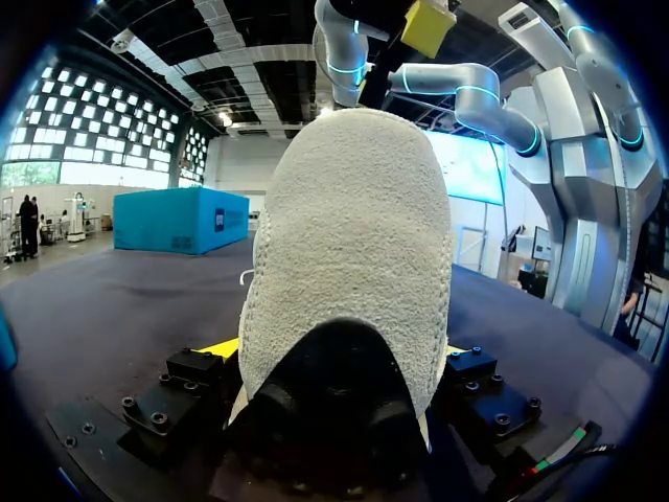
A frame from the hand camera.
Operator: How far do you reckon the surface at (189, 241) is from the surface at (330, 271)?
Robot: Looks like 0.44 m.
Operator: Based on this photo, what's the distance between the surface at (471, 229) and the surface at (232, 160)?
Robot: They're about 6.48 m apart.
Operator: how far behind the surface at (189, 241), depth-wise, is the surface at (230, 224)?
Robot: Around 0.18 m, I think.
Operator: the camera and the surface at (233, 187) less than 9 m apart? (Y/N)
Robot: Y
